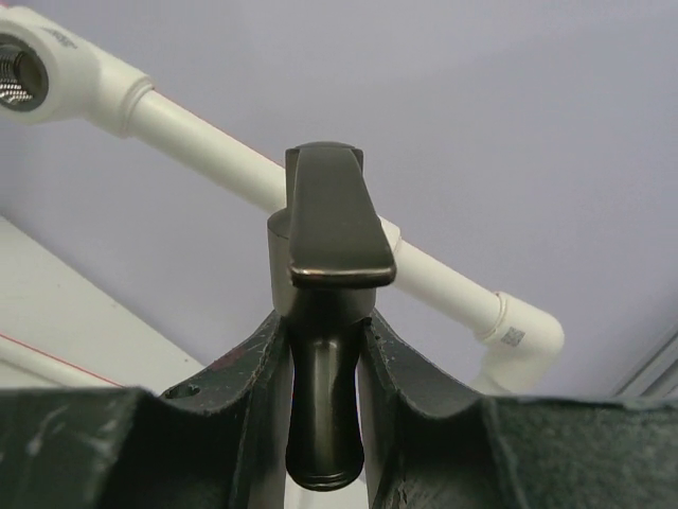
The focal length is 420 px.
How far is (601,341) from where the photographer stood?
0.508m

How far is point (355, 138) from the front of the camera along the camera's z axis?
0.535 metres

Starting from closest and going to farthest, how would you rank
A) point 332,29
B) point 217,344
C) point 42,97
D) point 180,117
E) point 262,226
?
point 42,97 < point 180,117 < point 332,29 < point 262,226 < point 217,344

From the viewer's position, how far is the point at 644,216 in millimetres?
467

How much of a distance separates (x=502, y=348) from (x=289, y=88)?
44.3cm

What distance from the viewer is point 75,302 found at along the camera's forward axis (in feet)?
1.990

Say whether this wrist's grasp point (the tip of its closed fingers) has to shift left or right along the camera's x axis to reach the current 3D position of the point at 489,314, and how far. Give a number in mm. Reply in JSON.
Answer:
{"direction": "right", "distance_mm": 86}

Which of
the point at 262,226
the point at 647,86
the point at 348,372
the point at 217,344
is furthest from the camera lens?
the point at 217,344

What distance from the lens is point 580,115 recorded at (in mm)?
464

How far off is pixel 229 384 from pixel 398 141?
48.4 cm

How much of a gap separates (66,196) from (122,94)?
596 mm

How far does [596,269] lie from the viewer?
49.2 centimetres

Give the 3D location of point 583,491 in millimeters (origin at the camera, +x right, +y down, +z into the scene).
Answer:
(18, 17, 30)

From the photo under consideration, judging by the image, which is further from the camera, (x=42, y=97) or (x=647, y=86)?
(x=647, y=86)

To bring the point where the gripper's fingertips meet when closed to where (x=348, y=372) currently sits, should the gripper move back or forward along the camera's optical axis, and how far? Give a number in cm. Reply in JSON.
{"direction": "back", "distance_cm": 3.3}

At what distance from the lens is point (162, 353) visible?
2.020 ft

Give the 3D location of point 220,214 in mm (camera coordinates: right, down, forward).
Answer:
(-172, -63, 606)

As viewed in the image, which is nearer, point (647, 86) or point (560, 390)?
point (647, 86)

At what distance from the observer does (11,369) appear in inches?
18.25

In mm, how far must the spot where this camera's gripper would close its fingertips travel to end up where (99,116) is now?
135

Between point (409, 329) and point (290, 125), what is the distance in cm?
31.9

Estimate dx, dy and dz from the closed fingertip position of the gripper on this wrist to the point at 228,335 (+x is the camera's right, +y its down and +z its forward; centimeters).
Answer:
(-16.8, 10.0, 49.4)

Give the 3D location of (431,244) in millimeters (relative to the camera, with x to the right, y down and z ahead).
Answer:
(120, -18, 539)

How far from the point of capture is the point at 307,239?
9.3 centimetres

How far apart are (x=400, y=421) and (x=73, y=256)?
767 mm

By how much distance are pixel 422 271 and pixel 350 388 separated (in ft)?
0.365

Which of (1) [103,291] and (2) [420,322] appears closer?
(2) [420,322]
